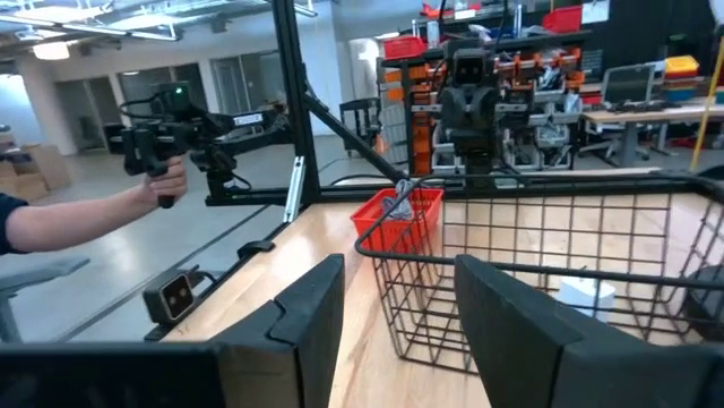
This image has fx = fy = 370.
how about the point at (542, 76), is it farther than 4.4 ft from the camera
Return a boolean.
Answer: True
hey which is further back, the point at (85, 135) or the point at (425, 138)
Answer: Looks like the point at (85, 135).
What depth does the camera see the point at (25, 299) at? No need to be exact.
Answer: Roughly 8 ft.
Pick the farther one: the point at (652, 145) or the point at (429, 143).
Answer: My answer is the point at (652, 145).
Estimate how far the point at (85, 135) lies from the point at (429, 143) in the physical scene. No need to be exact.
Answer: ~17 ft
